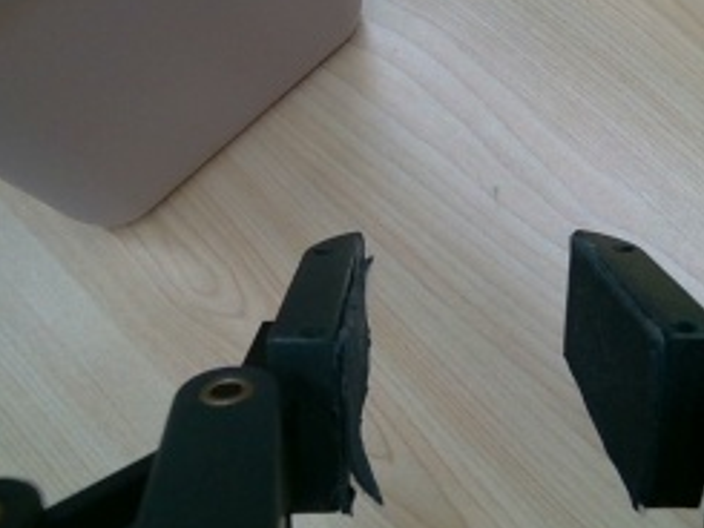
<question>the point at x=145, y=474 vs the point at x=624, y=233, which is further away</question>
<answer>point at x=624, y=233</answer>
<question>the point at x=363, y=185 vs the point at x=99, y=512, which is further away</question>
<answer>point at x=363, y=185</answer>
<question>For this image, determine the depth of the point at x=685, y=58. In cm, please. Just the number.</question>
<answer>25.3</answer>
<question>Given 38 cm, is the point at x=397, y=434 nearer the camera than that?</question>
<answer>yes</answer>
